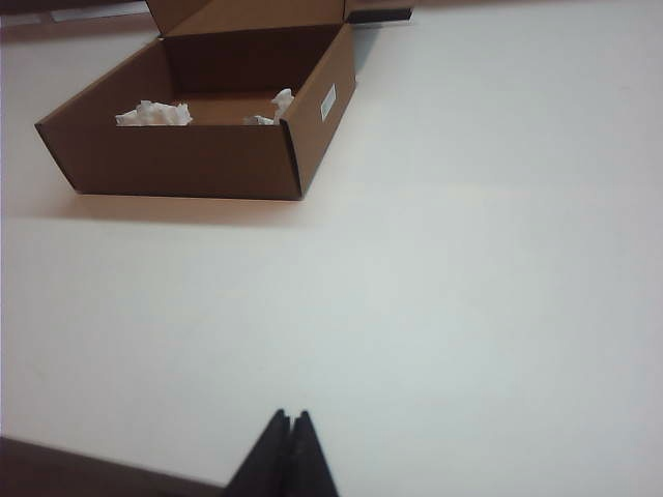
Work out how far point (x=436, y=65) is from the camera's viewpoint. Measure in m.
0.476 metres
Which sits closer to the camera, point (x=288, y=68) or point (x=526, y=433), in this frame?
Point (x=526, y=433)
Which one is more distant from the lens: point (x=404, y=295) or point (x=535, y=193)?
Point (x=535, y=193)
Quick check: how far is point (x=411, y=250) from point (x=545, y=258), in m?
0.075 metres
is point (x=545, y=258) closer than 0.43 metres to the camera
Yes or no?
Yes
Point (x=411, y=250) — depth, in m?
0.286 metres
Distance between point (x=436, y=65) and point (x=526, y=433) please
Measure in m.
0.382 metres
